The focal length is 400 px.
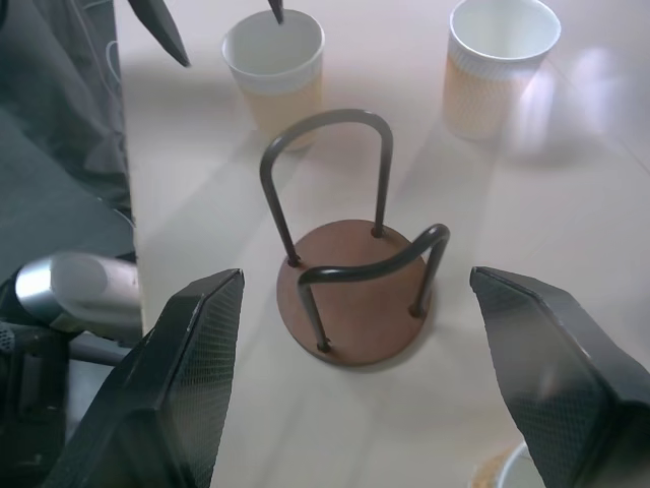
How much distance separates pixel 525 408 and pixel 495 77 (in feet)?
0.870

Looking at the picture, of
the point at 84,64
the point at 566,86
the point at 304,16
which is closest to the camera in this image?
the point at 304,16

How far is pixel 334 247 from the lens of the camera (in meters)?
0.286

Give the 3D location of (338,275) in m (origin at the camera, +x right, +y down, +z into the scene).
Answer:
(0.008, 0.012, 0.159)

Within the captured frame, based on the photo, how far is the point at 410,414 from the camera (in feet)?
0.787

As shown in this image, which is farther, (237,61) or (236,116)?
(236,116)

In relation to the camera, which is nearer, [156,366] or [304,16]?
[156,366]

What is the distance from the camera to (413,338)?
0.255 metres

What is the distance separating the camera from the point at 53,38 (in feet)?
2.536

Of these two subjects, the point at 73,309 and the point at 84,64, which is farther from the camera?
the point at 84,64

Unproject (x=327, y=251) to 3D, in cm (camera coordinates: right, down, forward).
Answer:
(0.6, 0.5, 28.5)

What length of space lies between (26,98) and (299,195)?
76.8cm

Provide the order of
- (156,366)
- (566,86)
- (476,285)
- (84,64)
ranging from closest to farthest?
(156,366)
(476,285)
(566,86)
(84,64)

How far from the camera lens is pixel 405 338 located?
25.5cm

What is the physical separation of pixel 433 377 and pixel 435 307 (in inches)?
1.78

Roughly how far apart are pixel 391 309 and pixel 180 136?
9.30 inches

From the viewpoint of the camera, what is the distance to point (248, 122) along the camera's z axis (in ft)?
1.171

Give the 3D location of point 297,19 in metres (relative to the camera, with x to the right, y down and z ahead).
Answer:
(-0.016, -0.161, 0.287)

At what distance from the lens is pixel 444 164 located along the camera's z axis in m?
0.323

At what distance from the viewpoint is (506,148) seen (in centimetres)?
32.6

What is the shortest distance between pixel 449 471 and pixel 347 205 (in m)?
0.186

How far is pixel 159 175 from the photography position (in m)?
0.335

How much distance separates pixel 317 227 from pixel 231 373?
8.25 inches
